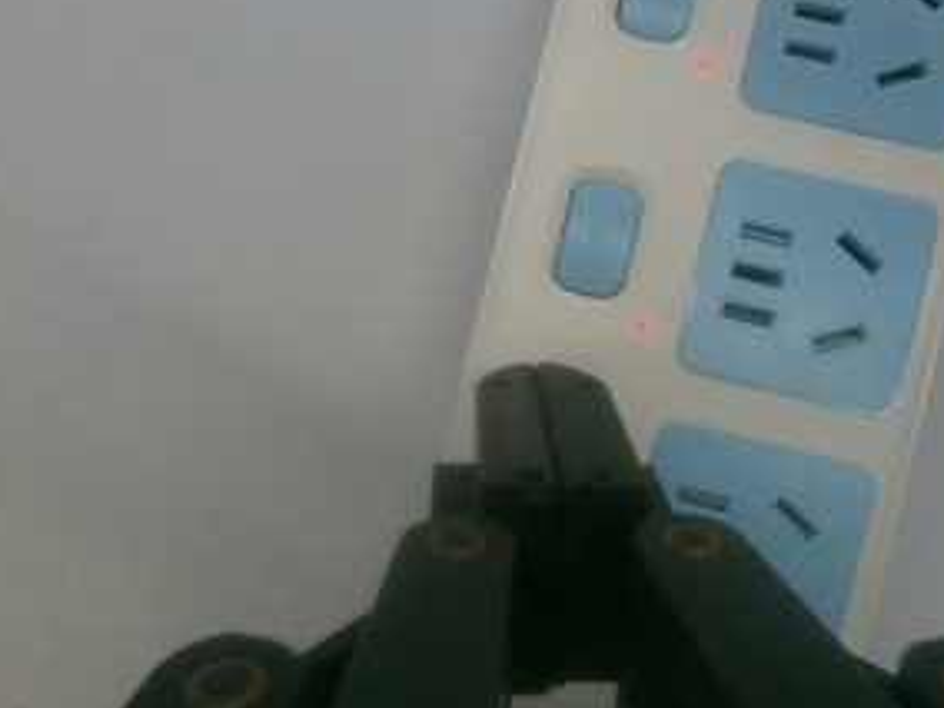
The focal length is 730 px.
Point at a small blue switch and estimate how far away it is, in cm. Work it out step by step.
Location: (596, 234)
Endpoints: (584, 295), (612, 182)
Size in the image = sqrt((612 - 584)^2 + (295 - 182)^2) = 116 px
Real size ≈ 1.8 cm
Depth = focal length * real size / size in the image = 730 * 1.8 / 116 = 11.3 cm
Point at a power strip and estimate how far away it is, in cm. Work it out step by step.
Location: (752, 144)
Endpoints: (507, 209), (943, 314)
Size in the image = sqrt((943 - 507)^2 + (314 - 209)^2) = 448 px
Real size ≈ 6.9 cm
Depth = focal length * real size / size in the image = 730 * 6.9 / 448 = 11.2 cm
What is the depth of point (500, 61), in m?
0.14
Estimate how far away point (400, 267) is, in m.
0.14
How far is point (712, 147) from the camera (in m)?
0.11
